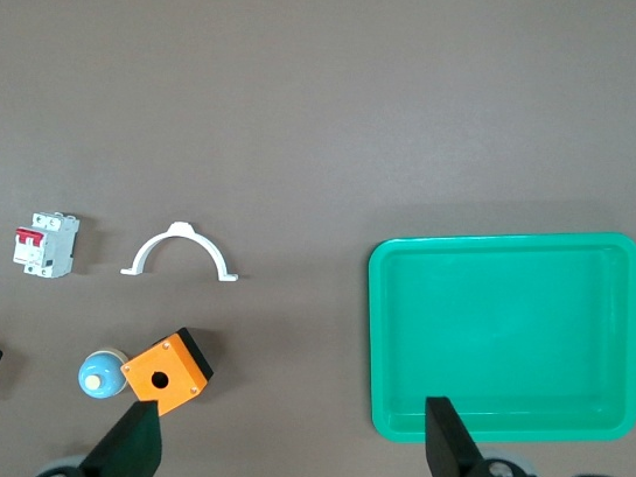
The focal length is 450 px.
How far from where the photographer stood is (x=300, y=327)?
59.7 cm

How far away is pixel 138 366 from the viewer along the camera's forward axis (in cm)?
54.9

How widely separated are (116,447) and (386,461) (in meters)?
0.562

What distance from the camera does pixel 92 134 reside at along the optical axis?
595mm

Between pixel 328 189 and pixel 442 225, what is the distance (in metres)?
0.154

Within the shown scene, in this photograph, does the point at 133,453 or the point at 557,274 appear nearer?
the point at 133,453

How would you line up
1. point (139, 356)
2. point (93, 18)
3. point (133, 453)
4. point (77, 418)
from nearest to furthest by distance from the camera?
point (133, 453)
point (139, 356)
point (93, 18)
point (77, 418)

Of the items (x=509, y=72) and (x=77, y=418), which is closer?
(x=509, y=72)

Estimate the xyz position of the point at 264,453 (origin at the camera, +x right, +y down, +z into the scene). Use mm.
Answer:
(-73, 293, 612)

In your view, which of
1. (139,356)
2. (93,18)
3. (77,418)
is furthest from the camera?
(77,418)

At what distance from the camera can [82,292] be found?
611mm

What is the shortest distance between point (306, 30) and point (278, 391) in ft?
1.543

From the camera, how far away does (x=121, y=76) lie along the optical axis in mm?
587

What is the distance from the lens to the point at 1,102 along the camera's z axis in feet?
1.965

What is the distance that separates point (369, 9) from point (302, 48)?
95mm

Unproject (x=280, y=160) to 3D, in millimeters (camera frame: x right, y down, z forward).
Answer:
(-48, -100, 583)

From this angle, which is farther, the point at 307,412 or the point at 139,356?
the point at 307,412

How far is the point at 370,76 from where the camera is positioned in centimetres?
56.9

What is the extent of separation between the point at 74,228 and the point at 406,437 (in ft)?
1.681

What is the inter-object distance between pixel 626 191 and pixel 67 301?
2.445ft

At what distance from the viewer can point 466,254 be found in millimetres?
577

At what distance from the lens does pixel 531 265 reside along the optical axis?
1.880ft

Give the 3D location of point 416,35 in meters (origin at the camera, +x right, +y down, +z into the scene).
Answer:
(0.122, -0.253, 0.562)
